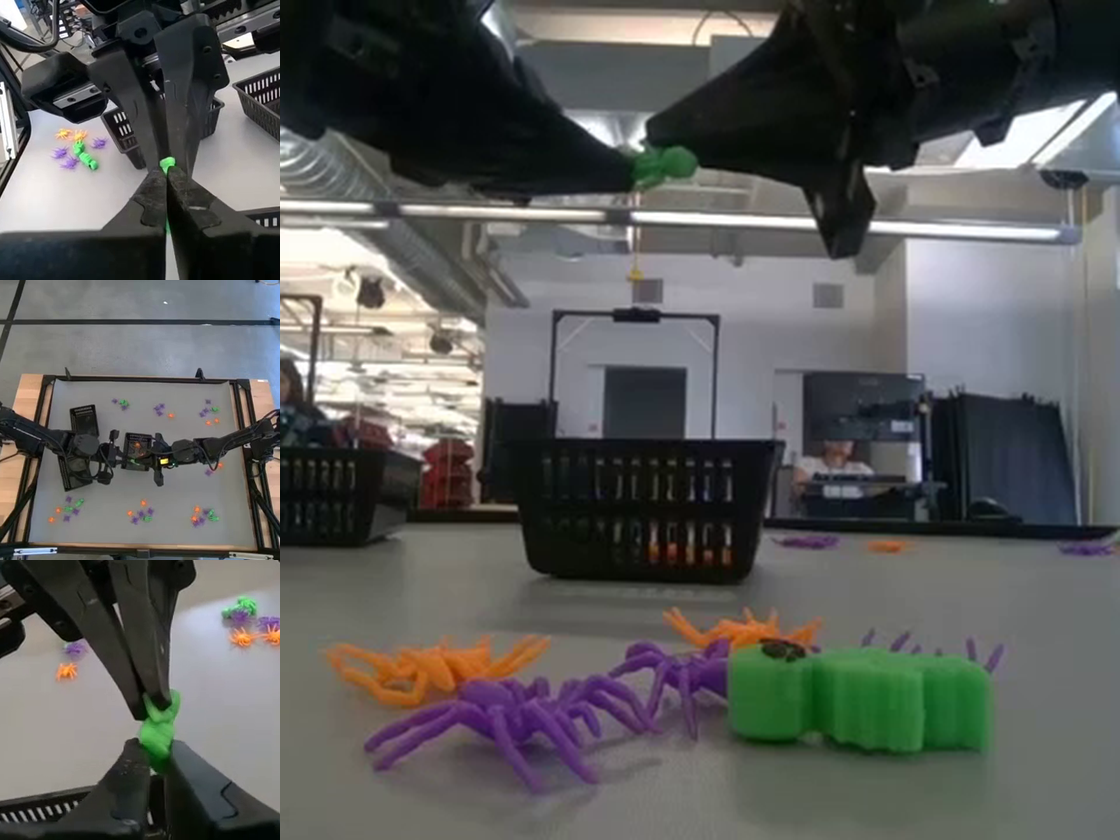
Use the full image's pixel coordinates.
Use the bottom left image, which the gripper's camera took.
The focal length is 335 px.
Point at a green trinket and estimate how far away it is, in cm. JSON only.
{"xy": [158, 730], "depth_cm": 10.9}
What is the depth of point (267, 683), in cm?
34.6
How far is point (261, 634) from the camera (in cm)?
40.6
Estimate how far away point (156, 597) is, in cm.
13.0
